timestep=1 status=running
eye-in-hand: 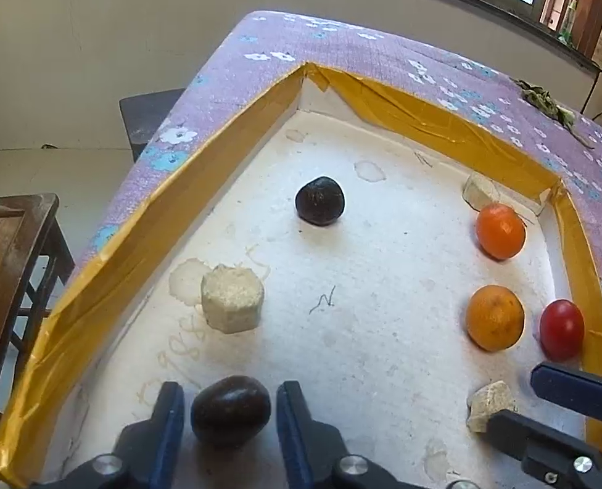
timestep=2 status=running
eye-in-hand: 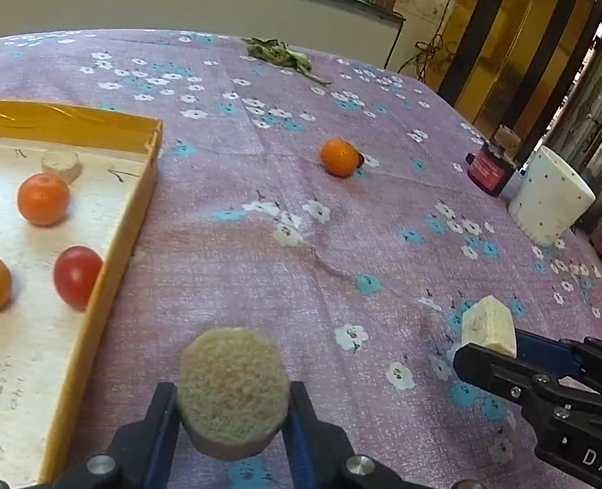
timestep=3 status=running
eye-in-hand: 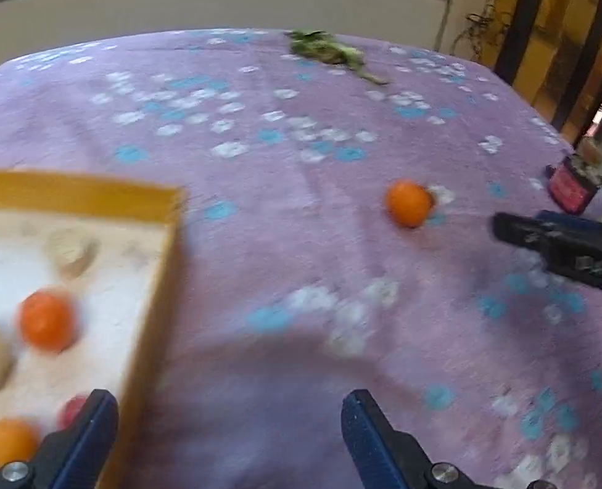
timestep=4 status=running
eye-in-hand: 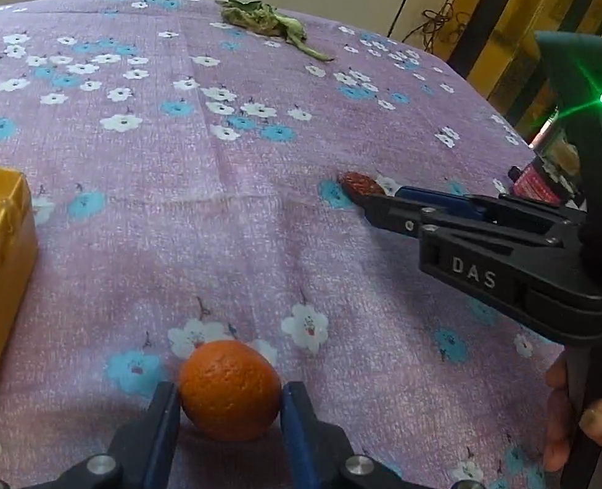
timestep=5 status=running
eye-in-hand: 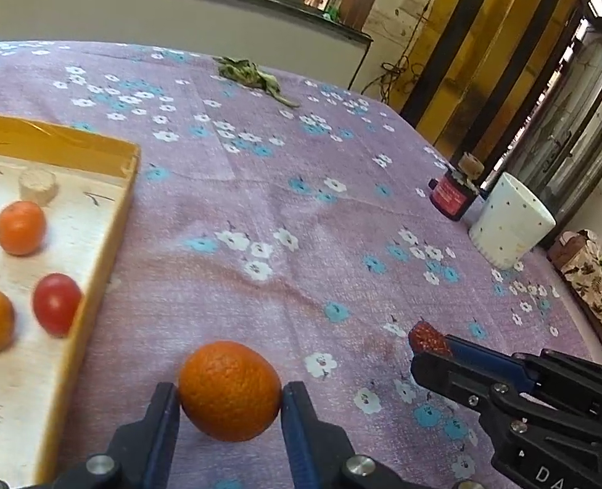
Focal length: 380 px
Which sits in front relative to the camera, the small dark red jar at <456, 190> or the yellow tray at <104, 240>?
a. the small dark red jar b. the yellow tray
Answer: b. the yellow tray
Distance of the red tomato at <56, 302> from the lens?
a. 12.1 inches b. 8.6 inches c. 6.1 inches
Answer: c. 6.1 inches
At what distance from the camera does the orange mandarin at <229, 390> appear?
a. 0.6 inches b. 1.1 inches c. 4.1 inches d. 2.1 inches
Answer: c. 4.1 inches
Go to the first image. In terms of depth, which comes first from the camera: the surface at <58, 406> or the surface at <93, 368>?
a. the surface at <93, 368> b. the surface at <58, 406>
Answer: b. the surface at <58, 406>
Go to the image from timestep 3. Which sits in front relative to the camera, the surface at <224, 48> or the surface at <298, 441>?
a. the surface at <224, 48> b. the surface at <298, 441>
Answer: b. the surface at <298, 441>
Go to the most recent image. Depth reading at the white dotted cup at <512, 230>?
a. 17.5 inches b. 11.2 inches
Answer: a. 17.5 inches
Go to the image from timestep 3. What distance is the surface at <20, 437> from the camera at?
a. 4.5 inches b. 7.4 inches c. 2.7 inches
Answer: a. 4.5 inches
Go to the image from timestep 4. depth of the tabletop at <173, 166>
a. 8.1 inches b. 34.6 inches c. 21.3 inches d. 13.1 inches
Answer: a. 8.1 inches
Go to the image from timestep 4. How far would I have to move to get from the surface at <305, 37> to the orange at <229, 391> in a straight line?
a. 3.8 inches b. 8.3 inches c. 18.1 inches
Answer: c. 18.1 inches
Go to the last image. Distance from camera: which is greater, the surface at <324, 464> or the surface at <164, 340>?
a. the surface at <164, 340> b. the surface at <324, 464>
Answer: a. the surface at <164, 340>
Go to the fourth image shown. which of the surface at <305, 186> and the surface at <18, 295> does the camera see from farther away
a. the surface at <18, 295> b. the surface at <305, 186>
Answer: b. the surface at <305, 186>
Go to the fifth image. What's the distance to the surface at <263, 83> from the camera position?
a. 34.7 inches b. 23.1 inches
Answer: b. 23.1 inches
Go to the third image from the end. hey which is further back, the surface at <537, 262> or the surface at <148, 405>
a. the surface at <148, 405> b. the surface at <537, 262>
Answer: b. the surface at <537, 262>
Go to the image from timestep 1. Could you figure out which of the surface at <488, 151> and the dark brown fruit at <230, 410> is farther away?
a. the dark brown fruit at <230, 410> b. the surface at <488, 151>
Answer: b. the surface at <488, 151>
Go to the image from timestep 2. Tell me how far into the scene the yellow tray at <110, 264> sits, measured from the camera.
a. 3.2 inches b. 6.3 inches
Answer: b. 6.3 inches
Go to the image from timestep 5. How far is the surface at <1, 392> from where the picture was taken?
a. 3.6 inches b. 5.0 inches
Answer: b. 5.0 inches
